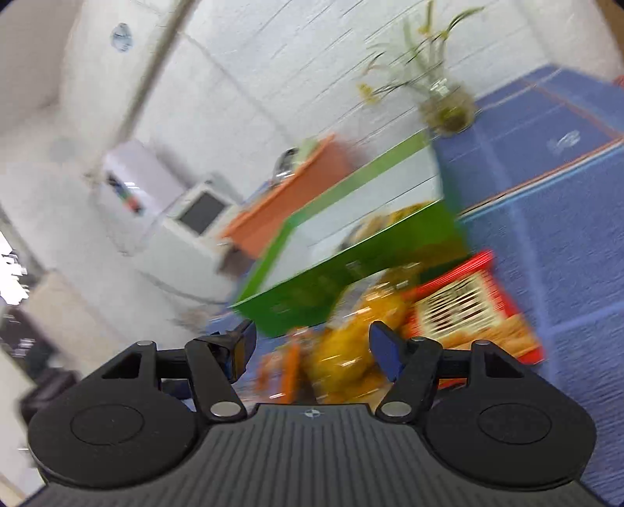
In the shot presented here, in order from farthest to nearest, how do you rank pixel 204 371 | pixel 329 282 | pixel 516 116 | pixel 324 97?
pixel 324 97 → pixel 516 116 → pixel 329 282 → pixel 204 371

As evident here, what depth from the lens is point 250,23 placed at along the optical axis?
0.522 metres

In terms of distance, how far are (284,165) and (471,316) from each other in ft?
1.512

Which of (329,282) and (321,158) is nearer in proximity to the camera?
(329,282)

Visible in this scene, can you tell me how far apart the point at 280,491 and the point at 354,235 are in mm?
276

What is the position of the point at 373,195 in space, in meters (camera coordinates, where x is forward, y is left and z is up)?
(0.424, -0.090, 0.086)

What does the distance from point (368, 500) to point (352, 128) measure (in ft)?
2.305

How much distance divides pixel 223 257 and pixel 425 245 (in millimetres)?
662

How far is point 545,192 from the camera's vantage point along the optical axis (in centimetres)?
19.7

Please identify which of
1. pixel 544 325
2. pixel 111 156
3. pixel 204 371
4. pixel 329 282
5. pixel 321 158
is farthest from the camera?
pixel 111 156

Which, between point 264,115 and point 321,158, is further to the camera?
point 264,115

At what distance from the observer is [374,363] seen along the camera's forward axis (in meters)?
0.182

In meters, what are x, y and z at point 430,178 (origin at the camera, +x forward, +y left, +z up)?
(0.380, -0.165, 0.106)

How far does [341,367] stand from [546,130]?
35.6 cm

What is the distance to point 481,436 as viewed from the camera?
0.042 meters

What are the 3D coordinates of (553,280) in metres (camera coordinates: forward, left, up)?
(0.145, -0.161, -0.018)

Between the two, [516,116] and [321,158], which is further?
[321,158]

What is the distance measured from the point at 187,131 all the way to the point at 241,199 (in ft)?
0.953

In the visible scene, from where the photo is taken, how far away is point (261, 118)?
700mm

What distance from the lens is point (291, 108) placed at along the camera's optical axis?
25.86 inches

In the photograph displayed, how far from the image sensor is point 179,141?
835 mm

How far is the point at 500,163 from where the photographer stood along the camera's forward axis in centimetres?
28.1

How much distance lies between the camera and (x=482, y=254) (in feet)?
0.652
